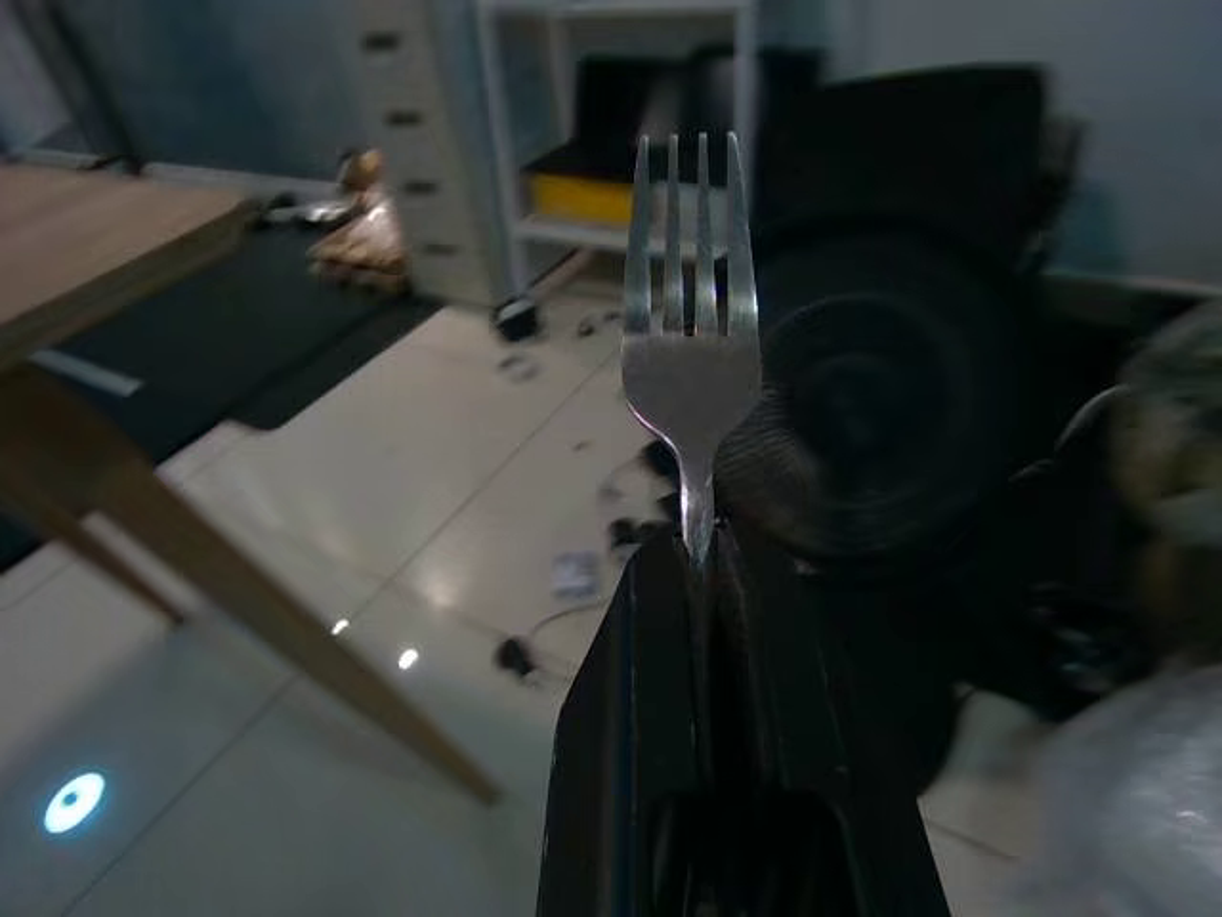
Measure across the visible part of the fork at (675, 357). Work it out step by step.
Real size ≈ 2.3 cm
Opposite edges: (620, 361), (758, 352)
Apparent size = √((758 - 620)² + (361 - 352)²) = 138 px
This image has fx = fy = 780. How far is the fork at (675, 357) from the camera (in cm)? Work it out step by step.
Depth = focal length × real size / apparent size = 780 × 2.3 / 138 = 13.0 cm
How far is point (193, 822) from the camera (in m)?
0.896
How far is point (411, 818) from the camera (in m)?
0.866
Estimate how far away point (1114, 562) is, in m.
0.984
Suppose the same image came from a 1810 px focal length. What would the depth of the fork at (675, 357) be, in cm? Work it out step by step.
Depth = focal length × real size / apparent size = 1810 × 2.3 / 138 = 30.2 cm
